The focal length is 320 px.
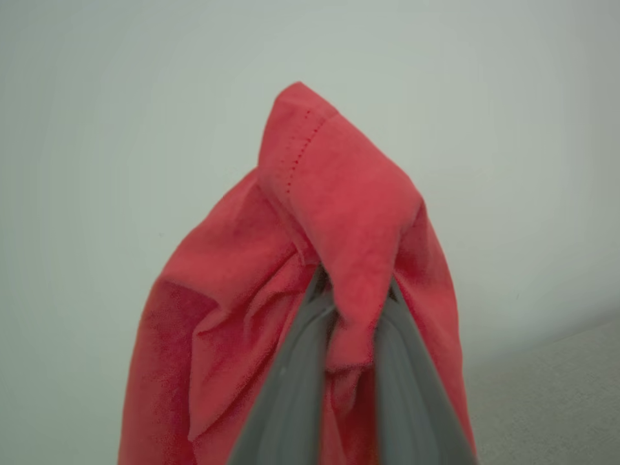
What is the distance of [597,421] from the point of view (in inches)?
10.59

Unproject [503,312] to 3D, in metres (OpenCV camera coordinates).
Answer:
(0.357, 0.147, 0.529)

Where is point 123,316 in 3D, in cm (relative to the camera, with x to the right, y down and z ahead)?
(-25.8, 11.7, 45.3)

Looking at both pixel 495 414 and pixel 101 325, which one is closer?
pixel 495 414

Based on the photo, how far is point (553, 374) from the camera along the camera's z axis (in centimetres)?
35.3

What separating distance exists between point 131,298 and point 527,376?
542mm

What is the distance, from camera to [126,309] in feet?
1.48

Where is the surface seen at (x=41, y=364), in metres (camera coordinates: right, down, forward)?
(-0.370, 0.182, 0.446)

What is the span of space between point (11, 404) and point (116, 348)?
167 millimetres

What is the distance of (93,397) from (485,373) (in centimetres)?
55.8

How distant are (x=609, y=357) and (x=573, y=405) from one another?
125 mm

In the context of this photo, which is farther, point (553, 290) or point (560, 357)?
point (553, 290)

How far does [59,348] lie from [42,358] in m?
0.03

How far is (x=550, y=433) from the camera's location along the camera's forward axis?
0.27 m

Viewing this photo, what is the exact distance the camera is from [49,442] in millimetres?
464

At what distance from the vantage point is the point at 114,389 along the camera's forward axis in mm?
468

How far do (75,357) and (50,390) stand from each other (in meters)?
0.06

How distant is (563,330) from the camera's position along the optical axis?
558 millimetres

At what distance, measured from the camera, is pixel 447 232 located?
48.0 cm

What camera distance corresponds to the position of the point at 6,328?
43.2cm
